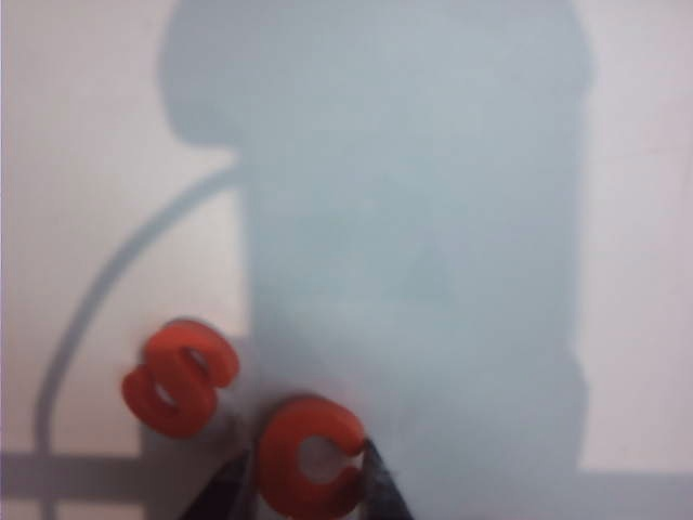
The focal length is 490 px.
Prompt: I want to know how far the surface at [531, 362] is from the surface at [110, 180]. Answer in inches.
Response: Estimated: 3.6 inches.

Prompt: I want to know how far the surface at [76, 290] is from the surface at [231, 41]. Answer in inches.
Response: Estimated: 2.3 inches.

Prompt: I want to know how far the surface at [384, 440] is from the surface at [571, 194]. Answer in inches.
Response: Estimated: 2.5 inches.

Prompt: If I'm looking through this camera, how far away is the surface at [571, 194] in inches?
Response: The depth is 3.8 inches.

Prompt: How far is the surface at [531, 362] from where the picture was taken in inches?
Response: Estimated at 4.0 inches.

